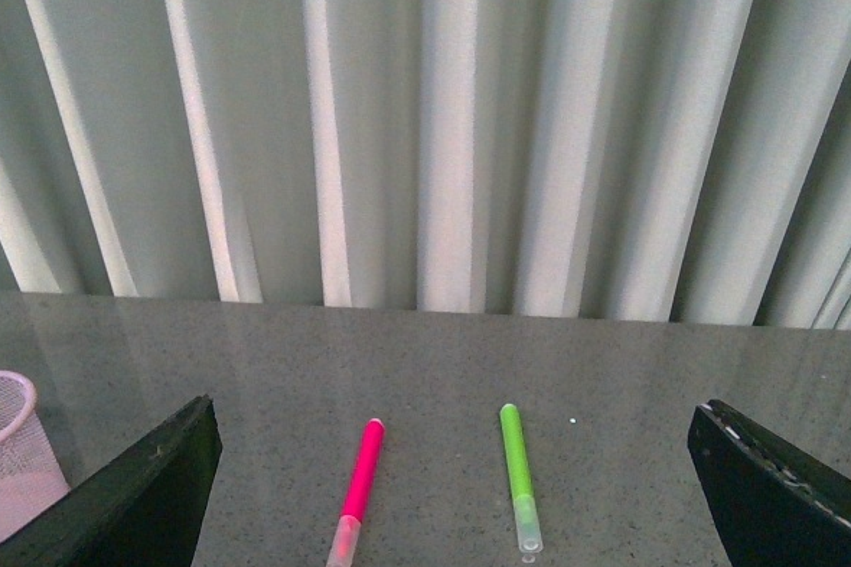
<question>If the green marker at (517, 459) is towed to the right on screen, is it being pulled toward the pink pen at (365, 463)?</question>
<answer>no</answer>
<question>Suppose the green marker at (517, 459) gets carried past the pink pen at (365, 463) to its far side. Would it go left or right across the image?</question>
<answer>left</answer>
